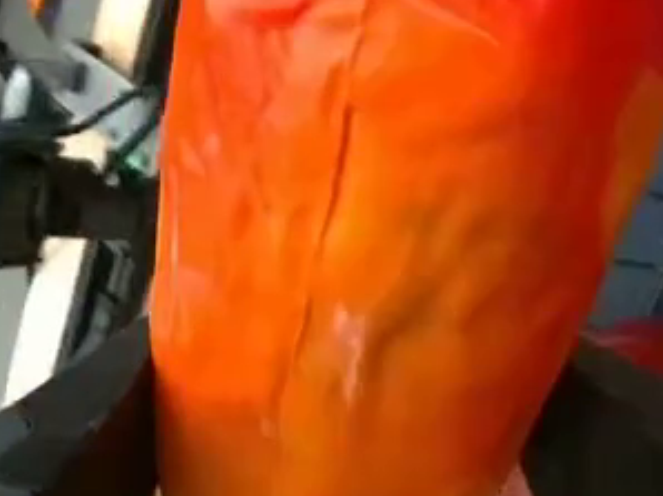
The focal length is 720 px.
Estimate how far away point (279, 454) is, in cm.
7.7
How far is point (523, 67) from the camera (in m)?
0.064
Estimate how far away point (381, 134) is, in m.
0.066
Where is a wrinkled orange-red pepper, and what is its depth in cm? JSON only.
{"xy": [428, 38], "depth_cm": 6.4}
